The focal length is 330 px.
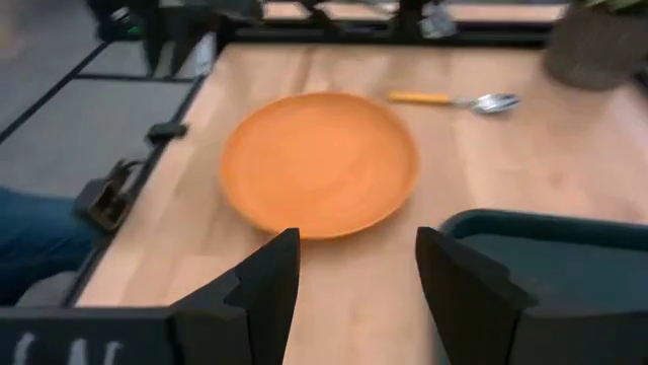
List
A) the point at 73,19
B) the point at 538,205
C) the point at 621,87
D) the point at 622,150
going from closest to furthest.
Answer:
the point at 538,205
the point at 622,150
the point at 621,87
the point at 73,19

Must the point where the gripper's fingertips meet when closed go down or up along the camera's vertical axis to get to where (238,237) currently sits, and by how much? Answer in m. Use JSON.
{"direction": "down", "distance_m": 0.039}

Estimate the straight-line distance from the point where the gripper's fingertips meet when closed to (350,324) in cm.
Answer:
20.5

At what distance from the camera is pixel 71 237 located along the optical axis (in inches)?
24.50

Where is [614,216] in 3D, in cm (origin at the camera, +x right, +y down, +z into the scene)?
(30.2, 3.4, 33.9)

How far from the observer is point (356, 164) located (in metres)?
0.406

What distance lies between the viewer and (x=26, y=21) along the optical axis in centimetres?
246.0

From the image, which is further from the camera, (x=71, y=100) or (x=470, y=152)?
(x=71, y=100)

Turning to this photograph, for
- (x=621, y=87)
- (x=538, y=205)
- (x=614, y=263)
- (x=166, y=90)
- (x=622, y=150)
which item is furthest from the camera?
(x=166, y=90)

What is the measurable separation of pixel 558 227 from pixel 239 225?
0.327m

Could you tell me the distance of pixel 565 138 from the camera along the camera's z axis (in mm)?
413

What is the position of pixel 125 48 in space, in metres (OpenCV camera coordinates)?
(-1.283, -0.869, 2.072)

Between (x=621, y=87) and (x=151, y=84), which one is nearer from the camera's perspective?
(x=621, y=87)

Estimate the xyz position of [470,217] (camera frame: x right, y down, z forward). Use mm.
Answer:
(143, 33, 321)

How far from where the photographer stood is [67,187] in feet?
4.416

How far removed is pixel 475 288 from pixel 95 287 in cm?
37.1

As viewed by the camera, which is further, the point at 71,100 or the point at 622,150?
the point at 71,100

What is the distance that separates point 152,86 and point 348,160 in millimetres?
1766

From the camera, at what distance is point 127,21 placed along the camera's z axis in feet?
1.999

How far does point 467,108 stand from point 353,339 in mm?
347

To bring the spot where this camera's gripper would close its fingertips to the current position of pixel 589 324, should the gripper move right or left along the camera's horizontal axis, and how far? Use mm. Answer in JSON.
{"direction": "right", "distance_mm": 25}

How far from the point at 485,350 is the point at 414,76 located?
501 millimetres

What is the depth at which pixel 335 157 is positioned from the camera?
41.6cm

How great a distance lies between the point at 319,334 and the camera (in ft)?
0.924

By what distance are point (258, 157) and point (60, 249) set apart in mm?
492

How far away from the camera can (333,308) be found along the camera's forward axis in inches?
11.64

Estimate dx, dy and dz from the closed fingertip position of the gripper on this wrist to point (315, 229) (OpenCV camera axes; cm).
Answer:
(-2.1, 2.9, 23.6)
